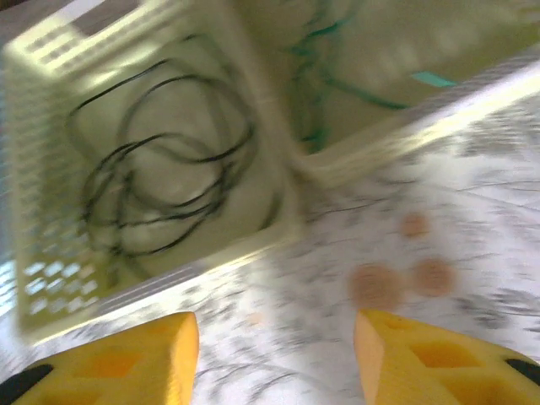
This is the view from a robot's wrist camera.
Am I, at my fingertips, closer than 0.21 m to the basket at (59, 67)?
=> nope
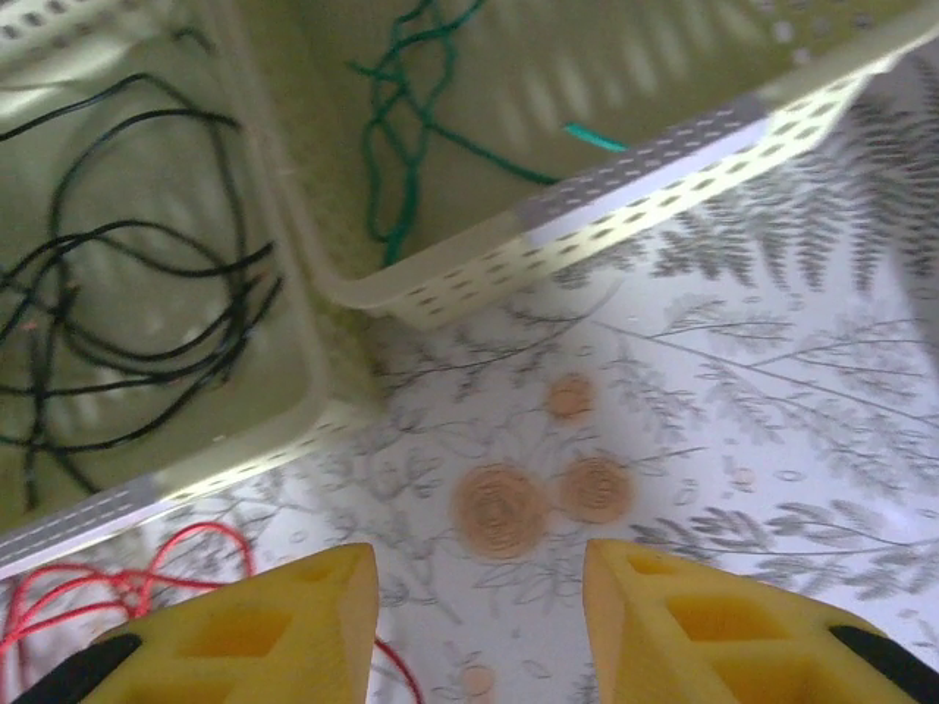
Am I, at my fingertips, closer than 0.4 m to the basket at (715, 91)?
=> yep
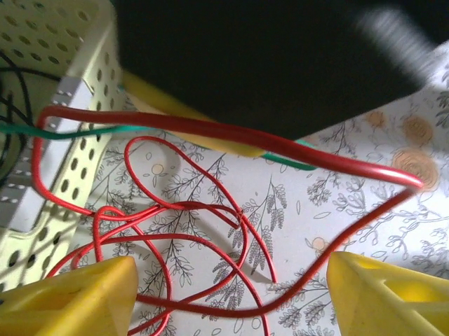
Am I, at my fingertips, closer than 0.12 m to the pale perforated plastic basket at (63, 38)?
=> nope
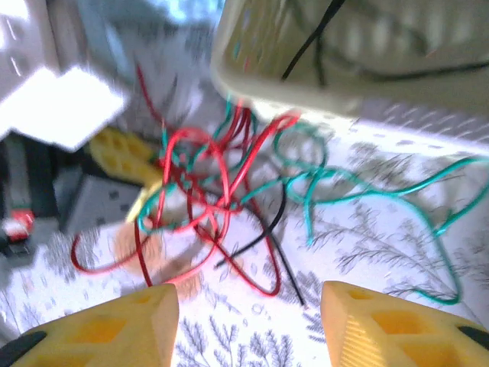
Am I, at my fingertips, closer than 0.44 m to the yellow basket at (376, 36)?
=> yep
